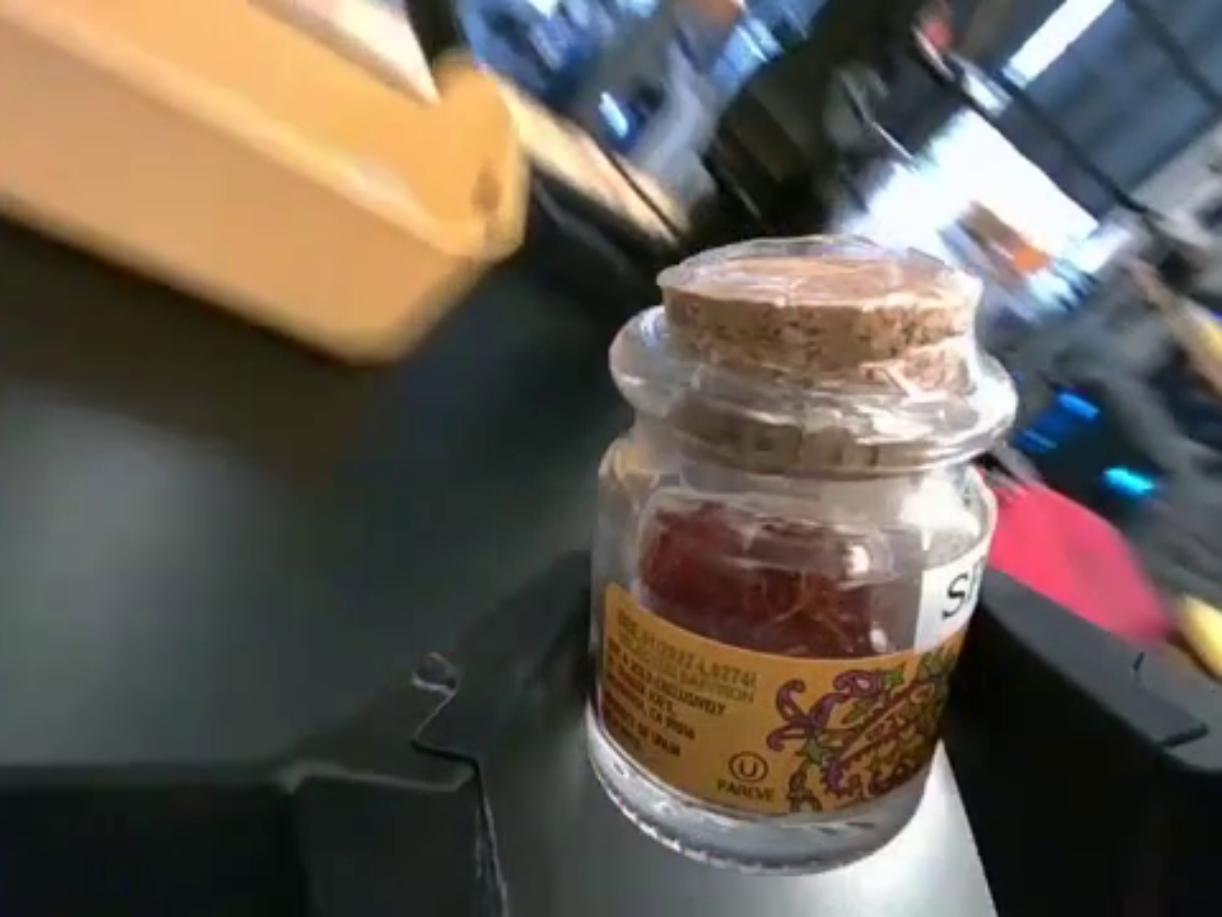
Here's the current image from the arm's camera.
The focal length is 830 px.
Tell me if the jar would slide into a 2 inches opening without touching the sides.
yep
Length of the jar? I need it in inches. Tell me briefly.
Roughly 2.5 inches.
